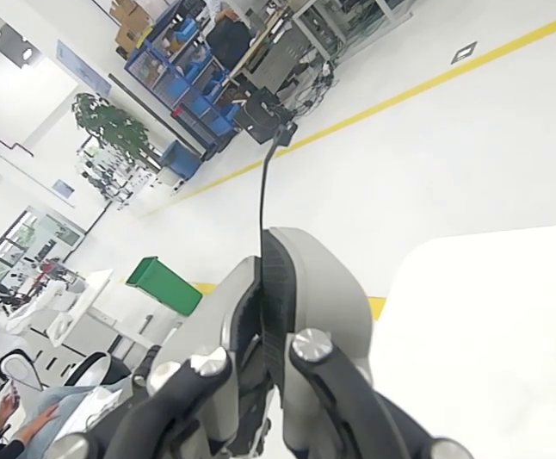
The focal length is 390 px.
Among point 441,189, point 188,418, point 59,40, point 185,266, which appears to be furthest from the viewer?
point 59,40

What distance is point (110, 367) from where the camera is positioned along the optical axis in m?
2.496

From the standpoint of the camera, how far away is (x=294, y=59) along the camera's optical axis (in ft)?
13.327

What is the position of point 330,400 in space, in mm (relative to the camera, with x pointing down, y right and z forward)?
(36, 11, 79)

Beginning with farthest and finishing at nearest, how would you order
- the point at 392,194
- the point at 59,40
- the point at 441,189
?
the point at 59,40 > the point at 392,194 > the point at 441,189

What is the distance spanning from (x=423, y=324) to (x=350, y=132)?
245.0 centimetres

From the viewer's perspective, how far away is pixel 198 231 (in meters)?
3.733

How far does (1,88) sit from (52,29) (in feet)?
8.444

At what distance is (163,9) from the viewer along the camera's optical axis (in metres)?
4.629

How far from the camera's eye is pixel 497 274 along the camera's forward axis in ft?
1.500

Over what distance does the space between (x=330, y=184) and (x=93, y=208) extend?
5167 mm

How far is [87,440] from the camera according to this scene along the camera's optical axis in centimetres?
6.9

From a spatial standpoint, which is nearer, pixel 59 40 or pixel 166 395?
pixel 166 395

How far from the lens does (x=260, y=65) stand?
3928 millimetres

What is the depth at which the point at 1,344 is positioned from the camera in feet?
7.411

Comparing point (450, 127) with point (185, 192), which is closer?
point (450, 127)

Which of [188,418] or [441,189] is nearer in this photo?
[188,418]

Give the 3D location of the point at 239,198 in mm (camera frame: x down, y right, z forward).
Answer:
(-264, -357, 3489)

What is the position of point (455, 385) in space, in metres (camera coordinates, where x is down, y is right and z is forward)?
(0.163, 0.183, 0.397)

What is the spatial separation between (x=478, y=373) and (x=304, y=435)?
0.374m

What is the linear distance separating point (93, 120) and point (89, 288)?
132.73 inches

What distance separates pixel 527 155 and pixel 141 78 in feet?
14.798

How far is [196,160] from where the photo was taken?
527.6cm
